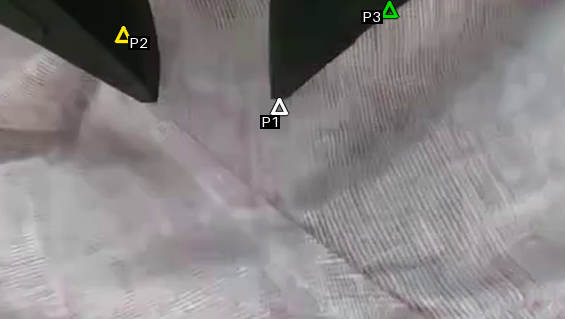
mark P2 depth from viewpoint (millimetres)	82
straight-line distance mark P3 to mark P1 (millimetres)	60
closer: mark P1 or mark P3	mark P3
